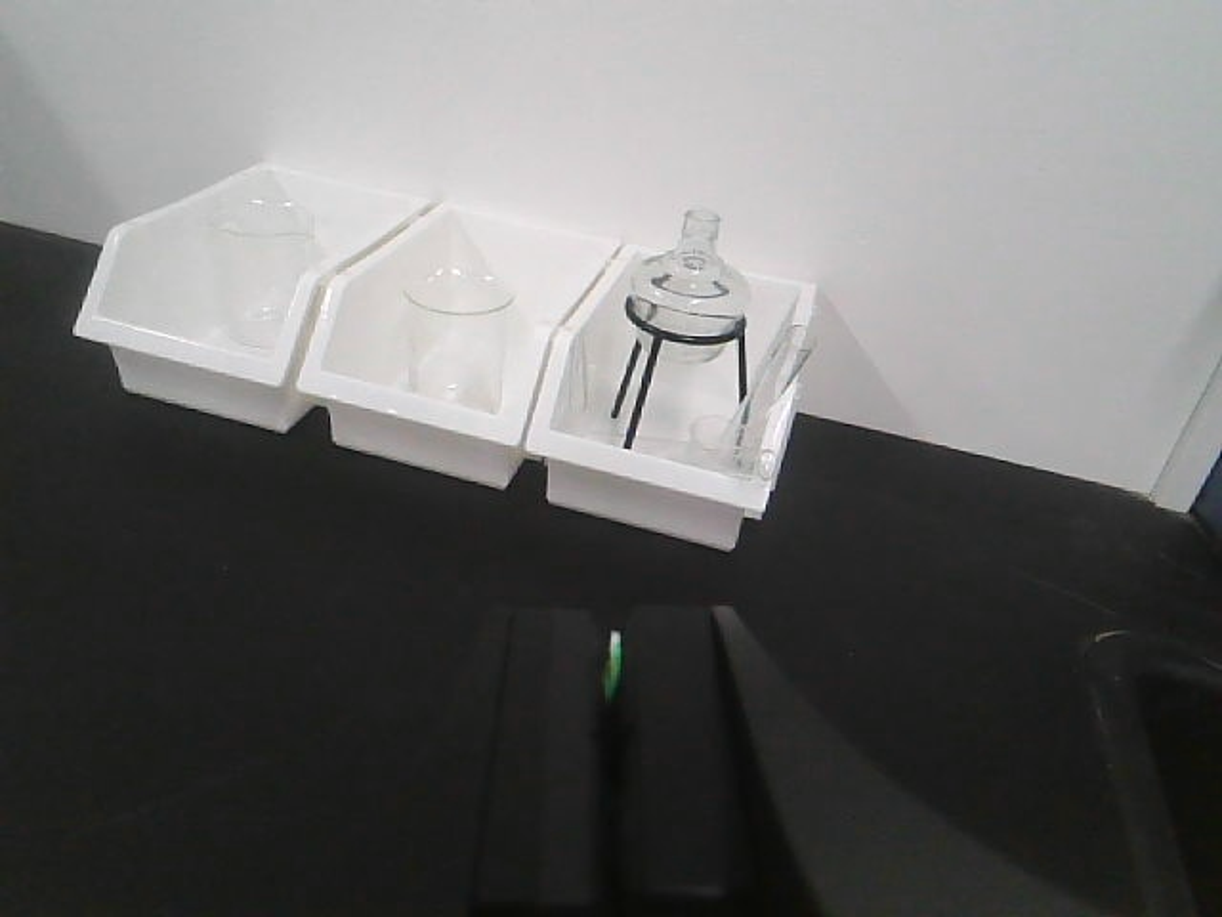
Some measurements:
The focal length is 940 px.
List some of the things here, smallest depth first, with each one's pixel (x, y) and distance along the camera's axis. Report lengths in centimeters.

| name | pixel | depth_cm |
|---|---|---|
| white plastic bin | [655, 484] | 57.6 |
| glass flask | [688, 289] | 59.2 |
| white plastic bin | [358, 352] | 63.8 |
| white plastic bin | [155, 297] | 68.2 |
| glass beaker | [262, 243] | 73.0 |

